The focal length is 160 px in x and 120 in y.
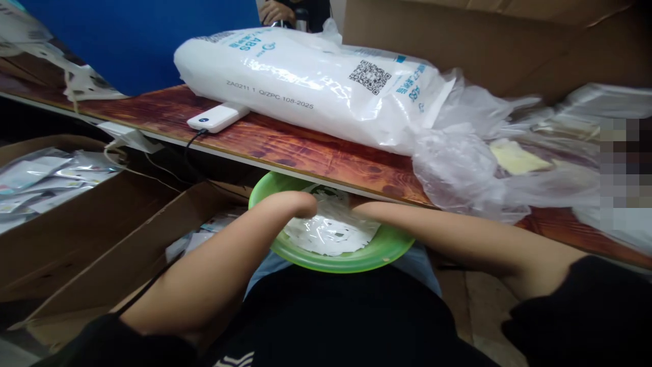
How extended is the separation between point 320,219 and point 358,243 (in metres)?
0.119

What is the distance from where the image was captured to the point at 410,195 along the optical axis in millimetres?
316

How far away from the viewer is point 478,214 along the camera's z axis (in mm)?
260

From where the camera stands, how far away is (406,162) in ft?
1.255

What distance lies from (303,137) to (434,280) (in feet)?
1.848

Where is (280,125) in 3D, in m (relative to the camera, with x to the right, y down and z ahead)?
(-0.133, -0.204, 0.433)

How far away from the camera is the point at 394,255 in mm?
267

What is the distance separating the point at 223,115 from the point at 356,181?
387 millimetres

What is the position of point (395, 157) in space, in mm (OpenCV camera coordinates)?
(160, -81, 390)

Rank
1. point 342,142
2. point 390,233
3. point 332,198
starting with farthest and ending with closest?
point 332,198 → point 342,142 → point 390,233

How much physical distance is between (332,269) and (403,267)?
7.51 inches

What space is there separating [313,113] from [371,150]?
0.177 m

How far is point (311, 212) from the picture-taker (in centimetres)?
27.0

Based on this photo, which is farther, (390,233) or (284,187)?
(284,187)

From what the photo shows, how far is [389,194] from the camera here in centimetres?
31.5

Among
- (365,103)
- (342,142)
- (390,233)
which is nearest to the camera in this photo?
(365,103)

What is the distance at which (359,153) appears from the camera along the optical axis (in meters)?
0.388

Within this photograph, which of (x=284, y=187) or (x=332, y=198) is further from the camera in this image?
(x=332, y=198)

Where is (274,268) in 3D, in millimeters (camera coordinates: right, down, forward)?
(-120, 246, 345)

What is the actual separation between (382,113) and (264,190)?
32.2 centimetres

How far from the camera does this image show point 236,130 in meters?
0.403

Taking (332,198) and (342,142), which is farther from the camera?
(332,198)

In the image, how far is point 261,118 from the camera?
17.51 inches
